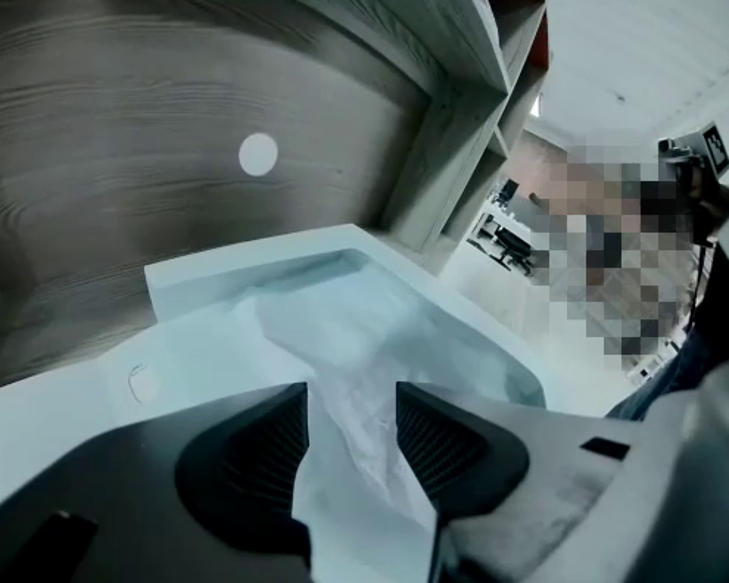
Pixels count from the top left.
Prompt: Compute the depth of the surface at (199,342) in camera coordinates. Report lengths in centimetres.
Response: 14.4 centimetres

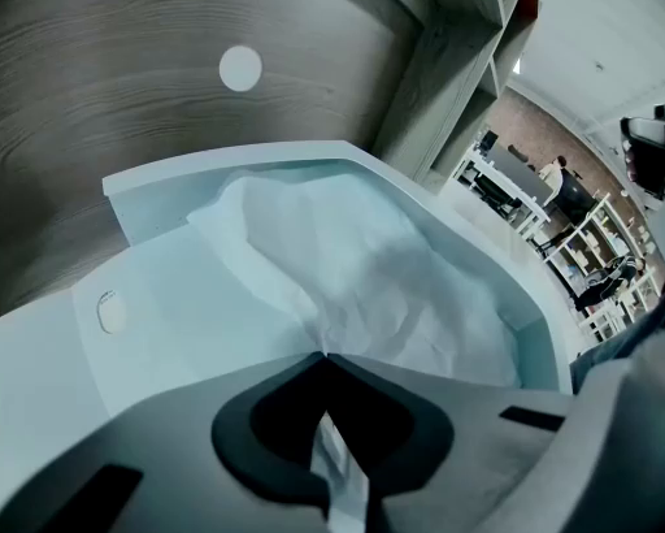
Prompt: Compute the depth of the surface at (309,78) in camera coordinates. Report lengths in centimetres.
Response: 19.1 centimetres

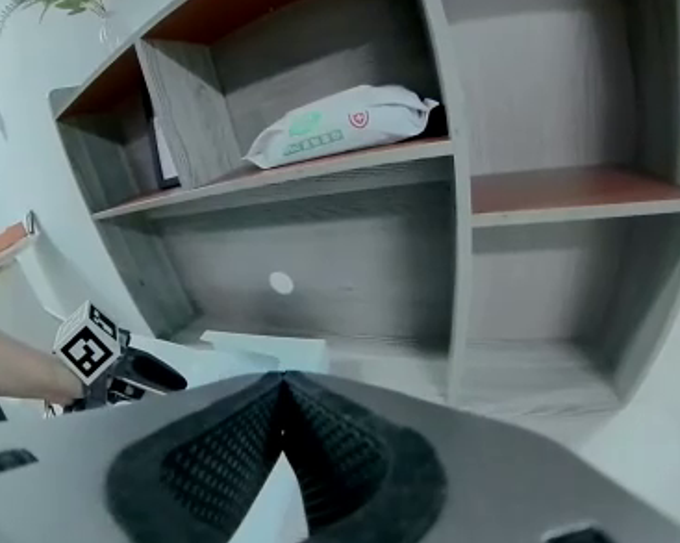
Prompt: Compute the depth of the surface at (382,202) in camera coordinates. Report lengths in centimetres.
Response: 38.8 centimetres

